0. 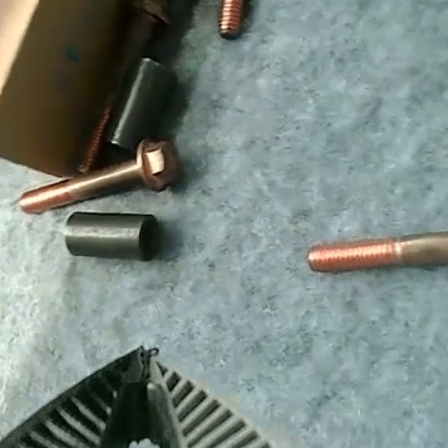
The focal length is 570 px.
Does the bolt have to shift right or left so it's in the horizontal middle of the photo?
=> Right
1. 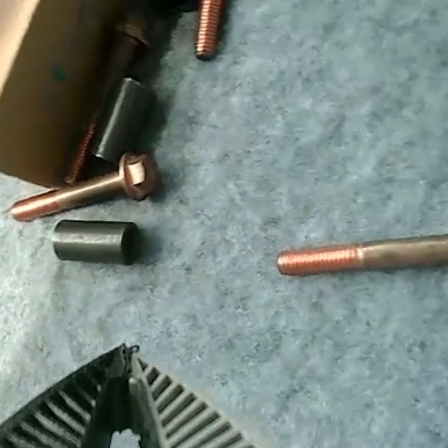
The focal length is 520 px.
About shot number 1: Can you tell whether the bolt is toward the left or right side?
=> Left
